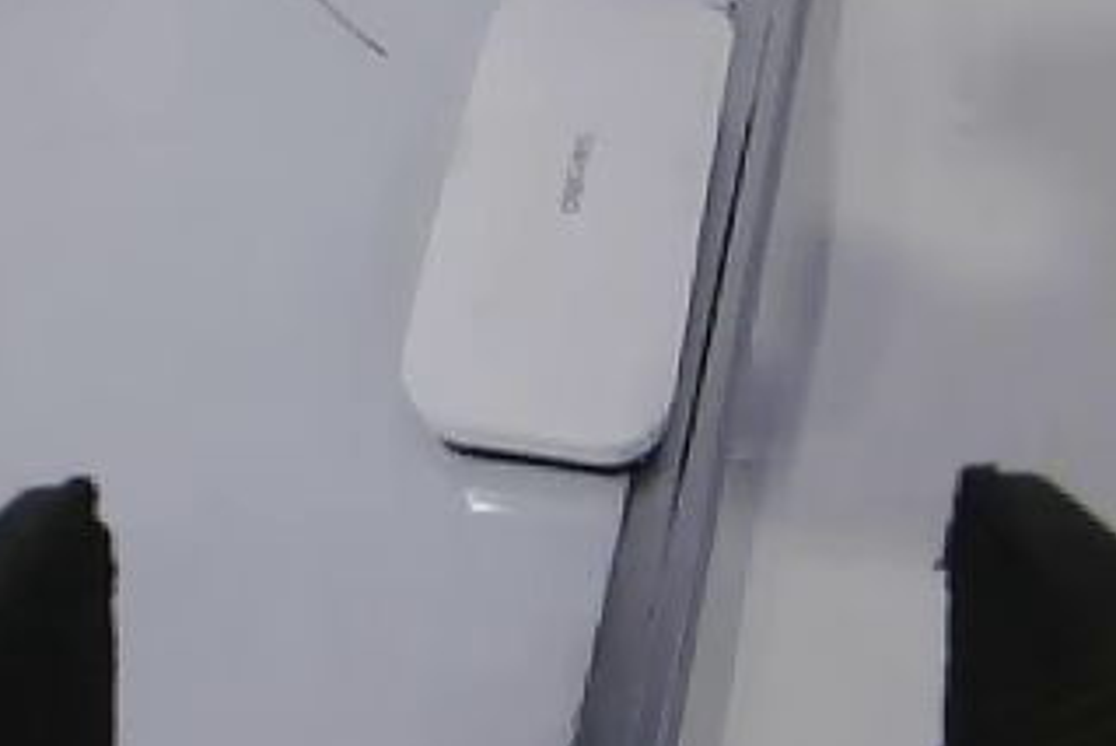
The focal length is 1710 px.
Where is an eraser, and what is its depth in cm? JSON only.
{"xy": [564, 222], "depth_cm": 38.6}
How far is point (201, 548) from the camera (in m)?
0.38
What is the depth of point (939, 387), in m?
0.40
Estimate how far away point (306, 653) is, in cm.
36.5
